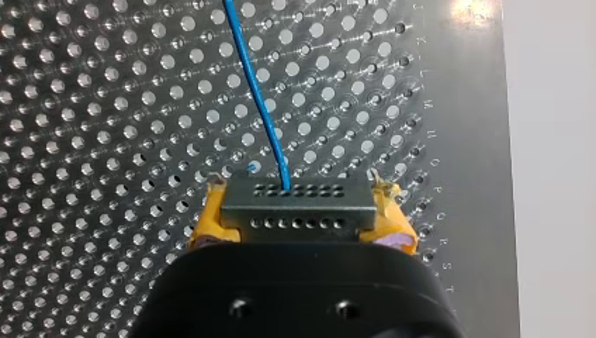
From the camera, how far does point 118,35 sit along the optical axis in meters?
0.279

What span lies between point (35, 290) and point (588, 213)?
1.416ft

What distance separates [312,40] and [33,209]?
0.803 feet

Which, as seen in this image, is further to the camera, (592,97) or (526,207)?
(526,207)

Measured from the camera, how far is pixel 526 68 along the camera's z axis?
27.7cm

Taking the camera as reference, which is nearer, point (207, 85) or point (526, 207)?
point (207, 85)

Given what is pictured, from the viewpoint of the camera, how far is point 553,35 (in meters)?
0.271

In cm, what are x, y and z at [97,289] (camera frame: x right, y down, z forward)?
(-16.0, 9.3, 34.0)

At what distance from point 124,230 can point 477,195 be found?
0.857 ft

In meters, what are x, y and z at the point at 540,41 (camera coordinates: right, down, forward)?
(0.157, -0.085, 0.272)

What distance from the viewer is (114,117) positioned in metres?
0.296

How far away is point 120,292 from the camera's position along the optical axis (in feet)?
1.115

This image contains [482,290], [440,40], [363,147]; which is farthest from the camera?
[482,290]

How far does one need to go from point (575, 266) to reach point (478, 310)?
3.14 inches

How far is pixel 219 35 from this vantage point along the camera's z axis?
27.5cm

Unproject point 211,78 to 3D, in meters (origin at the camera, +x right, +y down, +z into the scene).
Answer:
(-0.057, -0.064, 0.284)

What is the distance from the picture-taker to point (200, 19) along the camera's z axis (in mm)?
273

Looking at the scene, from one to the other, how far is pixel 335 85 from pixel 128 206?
17.7 cm

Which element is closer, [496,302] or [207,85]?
[207,85]

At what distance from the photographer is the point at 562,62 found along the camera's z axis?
27.5cm

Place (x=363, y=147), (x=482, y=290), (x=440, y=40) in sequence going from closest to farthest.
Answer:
(x=440, y=40) → (x=363, y=147) → (x=482, y=290)

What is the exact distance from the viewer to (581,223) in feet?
1.013

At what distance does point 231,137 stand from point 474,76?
16.6cm
